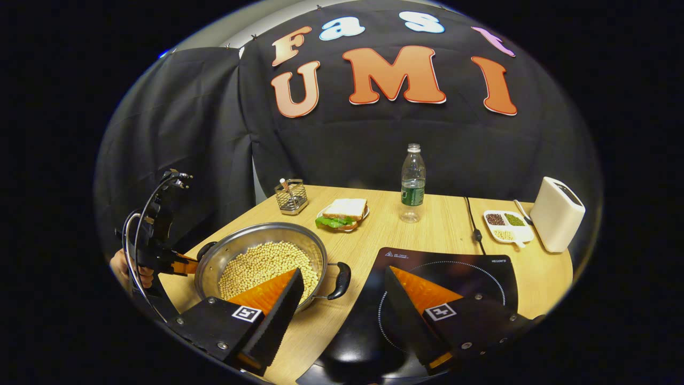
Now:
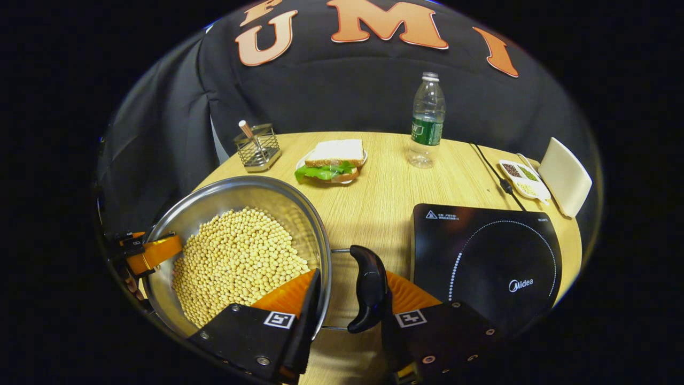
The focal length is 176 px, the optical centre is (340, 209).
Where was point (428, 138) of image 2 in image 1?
[410, 200]
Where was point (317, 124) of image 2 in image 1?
[340, 178]
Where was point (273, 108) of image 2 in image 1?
[305, 159]
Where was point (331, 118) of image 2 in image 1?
[351, 174]
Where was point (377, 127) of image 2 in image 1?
[388, 183]
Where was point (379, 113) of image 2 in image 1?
[389, 171]
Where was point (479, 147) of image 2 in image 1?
[470, 200]
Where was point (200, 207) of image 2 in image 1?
[246, 234]
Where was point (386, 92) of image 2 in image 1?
[394, 152]
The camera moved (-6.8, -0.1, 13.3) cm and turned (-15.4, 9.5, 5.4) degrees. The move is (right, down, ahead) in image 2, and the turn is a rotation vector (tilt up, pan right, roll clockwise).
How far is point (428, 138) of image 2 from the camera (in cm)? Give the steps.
Match in image 1: (410, 200)
Lens distortion: too large to triangulate
Depth ≈ 29.3 cm
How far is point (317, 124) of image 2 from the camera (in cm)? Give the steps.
Match in image 1: (340, 178)
Lens distortion: too large to triangulate
Depth ≈ 61.3 cm
